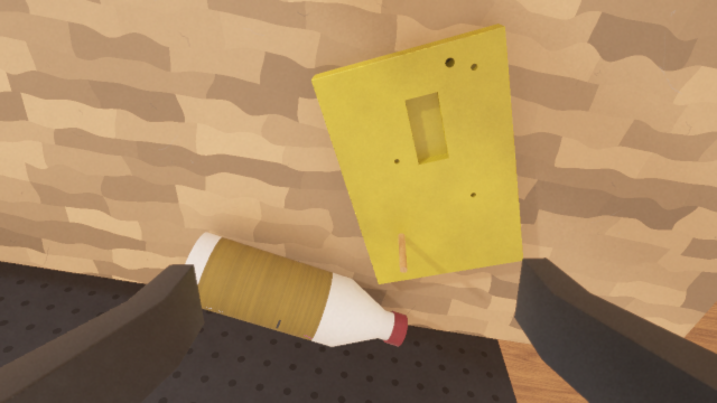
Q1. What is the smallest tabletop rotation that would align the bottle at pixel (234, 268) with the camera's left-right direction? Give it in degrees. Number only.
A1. 20

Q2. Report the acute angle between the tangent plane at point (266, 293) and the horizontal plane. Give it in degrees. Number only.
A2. 39

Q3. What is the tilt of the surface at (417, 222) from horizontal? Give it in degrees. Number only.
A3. 0

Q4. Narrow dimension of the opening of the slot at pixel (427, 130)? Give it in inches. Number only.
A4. 1

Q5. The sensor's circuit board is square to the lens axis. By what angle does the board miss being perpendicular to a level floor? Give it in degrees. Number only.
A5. 59

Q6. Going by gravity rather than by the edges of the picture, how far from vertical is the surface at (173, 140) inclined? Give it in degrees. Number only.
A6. 90

